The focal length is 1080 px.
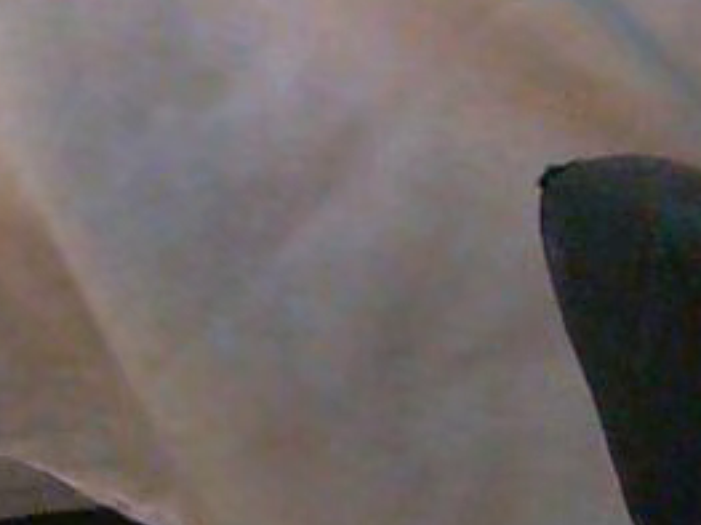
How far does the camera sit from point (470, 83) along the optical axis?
0.159 m

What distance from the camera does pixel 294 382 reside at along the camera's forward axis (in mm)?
164

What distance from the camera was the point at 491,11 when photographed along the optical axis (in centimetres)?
16.0

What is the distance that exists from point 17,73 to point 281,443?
0.225 feet

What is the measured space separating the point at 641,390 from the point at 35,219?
9.6cm

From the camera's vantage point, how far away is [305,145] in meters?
0.157

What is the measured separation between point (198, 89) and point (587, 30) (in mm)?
58

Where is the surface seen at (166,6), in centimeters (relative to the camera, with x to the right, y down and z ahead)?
(-2.7, -3.7, 15.1)

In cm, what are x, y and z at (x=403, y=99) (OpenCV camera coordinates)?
(0.7, -2.4, 15.8)

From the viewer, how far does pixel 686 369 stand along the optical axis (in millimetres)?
87

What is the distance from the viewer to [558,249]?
0.108 metres

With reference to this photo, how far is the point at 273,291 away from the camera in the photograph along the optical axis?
0.161 m

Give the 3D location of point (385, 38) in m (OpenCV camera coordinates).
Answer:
(0.005, -0.033, 0.157)

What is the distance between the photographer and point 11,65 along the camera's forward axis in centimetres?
15.0

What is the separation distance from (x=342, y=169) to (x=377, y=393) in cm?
3.4

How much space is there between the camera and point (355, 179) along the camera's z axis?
0.521 feet
